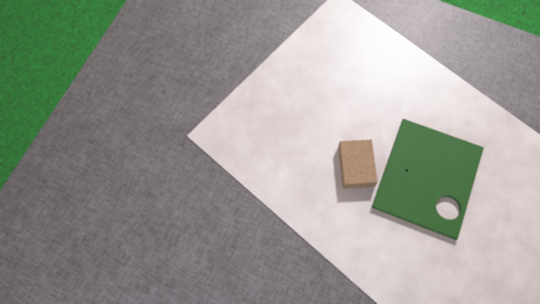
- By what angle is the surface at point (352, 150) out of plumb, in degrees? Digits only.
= 90
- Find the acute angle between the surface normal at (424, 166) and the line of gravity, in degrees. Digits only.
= 0
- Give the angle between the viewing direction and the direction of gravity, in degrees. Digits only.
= 21
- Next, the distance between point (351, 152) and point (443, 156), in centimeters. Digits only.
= 15
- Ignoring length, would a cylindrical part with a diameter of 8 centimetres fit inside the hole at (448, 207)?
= No.
